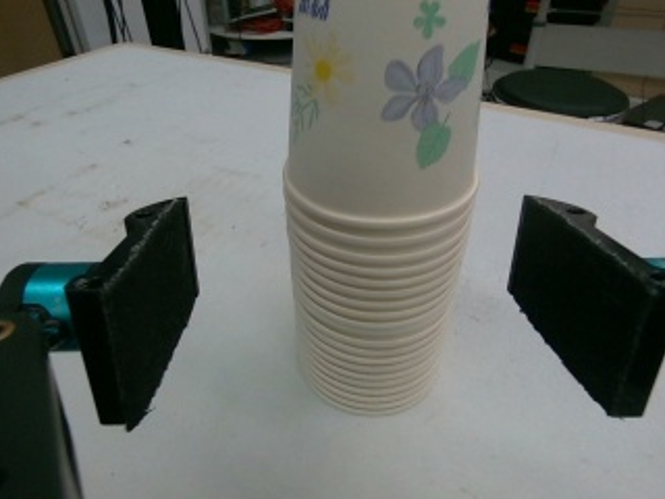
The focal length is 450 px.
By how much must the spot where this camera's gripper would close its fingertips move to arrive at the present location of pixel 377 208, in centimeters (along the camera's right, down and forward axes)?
(0.9, -1.9, 2.8)

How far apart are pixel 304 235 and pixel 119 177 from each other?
0.287 m

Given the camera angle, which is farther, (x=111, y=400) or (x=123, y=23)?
(x=123, y=23)

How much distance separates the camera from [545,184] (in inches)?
14.45

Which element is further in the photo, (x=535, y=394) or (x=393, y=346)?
(x=535, y=394)

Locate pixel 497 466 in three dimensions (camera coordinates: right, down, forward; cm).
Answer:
(6.9, 9.1, 19.0)

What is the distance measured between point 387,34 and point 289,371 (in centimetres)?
16.6

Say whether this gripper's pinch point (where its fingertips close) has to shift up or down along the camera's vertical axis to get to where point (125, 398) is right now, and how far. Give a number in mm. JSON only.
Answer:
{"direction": "down", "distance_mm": 19}

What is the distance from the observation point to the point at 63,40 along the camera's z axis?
1848 millimetres

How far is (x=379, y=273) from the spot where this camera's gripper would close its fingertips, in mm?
43

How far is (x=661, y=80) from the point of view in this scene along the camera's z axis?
213.0 cm

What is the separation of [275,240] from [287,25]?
3014 millimetres

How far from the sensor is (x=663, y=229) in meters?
0.318

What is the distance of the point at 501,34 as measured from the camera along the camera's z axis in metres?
2.787

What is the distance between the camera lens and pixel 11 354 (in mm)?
60

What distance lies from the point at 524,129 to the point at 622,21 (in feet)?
5.956

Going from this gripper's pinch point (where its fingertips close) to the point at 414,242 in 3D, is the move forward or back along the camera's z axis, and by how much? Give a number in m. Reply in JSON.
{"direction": "forward", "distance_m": 0.035}

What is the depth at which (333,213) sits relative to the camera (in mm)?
146

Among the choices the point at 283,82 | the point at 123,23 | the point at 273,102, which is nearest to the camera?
the point at 273,102

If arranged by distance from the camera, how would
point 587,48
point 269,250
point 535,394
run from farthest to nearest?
point 587,48 → point 269,250 → point 535,394

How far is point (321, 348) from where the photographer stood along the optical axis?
7.58 inches

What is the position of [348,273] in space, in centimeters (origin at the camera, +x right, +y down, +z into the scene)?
(0.5, 0.8, 15.7)

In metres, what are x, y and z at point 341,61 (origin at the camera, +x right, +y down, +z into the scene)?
(0.002, -0.050, 0.121)

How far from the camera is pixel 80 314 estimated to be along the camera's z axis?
69 mm

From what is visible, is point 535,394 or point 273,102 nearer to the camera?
point 535,394

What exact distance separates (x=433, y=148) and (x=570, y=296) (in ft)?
0.191

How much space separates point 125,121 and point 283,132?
17.6 cm
